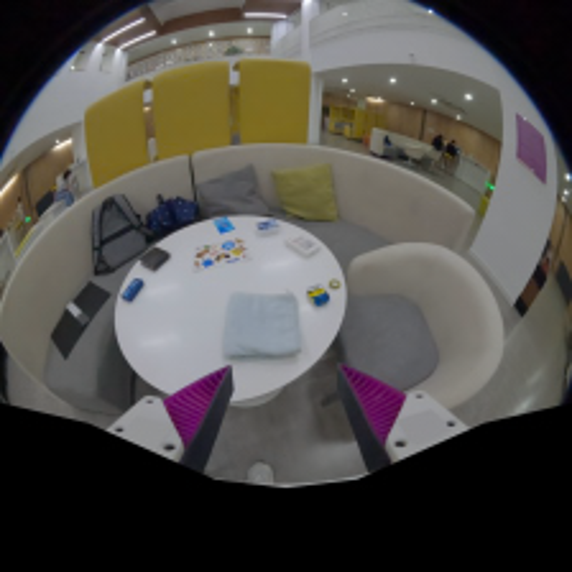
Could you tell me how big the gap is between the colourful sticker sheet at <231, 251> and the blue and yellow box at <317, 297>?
0.256 meters
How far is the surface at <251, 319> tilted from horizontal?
1°
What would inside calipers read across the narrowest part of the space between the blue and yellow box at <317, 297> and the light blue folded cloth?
0.041 meters
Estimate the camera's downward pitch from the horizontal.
48°
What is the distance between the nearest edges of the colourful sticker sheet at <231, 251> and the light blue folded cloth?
0.161 meters
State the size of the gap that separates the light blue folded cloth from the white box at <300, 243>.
0.192 meters
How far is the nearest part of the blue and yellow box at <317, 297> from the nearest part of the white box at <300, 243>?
0.168 meters
